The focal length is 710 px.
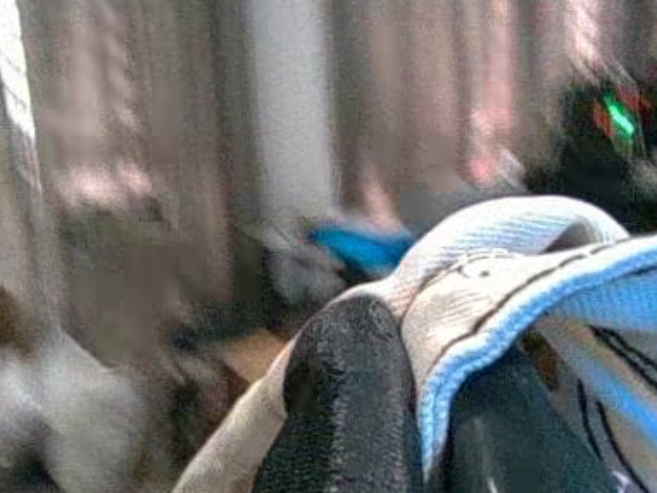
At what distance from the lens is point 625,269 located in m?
0.073

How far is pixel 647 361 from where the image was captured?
0.079 meters

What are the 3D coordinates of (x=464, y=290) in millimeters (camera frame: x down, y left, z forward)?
(5, -16, 79)

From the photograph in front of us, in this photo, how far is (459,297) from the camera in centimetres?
7.8

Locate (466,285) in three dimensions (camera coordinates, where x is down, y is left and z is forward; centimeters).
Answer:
(0.5, -1.6, 8.0)

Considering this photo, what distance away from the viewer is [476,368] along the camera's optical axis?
6.9 cm

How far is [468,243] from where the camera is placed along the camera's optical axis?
0.099m

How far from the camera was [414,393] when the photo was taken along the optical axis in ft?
0.222

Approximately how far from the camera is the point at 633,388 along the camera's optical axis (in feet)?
0.269

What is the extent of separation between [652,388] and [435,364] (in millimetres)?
31

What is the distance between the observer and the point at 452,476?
62 mm

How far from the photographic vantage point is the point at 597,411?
86 mm

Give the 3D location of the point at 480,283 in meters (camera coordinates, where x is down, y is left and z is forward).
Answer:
(0.004, -0.017, 0.079)
